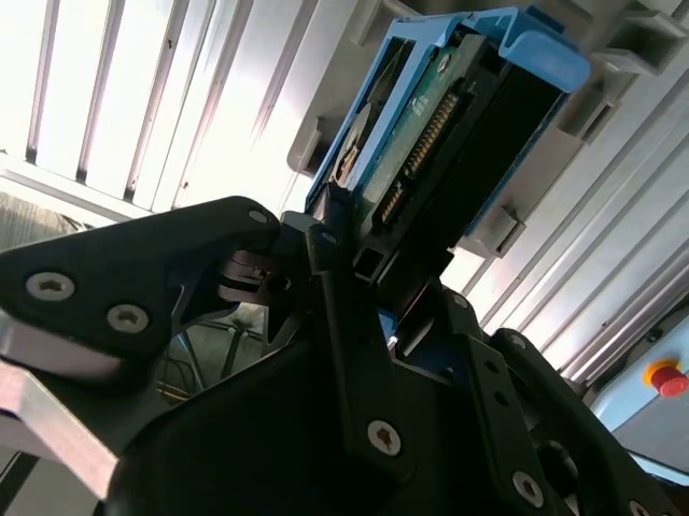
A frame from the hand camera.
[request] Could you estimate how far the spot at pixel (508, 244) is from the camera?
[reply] ~361 millimetres
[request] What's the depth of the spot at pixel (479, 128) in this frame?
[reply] ~102 millimetres
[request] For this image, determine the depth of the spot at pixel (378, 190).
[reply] ~128 millimetres
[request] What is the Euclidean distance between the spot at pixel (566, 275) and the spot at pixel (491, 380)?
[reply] ~374 millimetres
